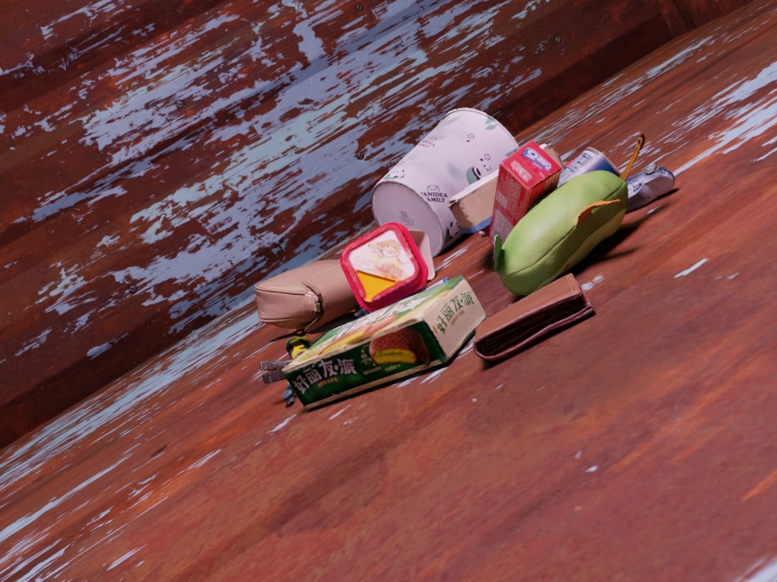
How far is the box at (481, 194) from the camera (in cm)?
116.6
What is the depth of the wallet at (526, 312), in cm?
80.6
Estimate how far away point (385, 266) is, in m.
1.167
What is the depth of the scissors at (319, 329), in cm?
133.3
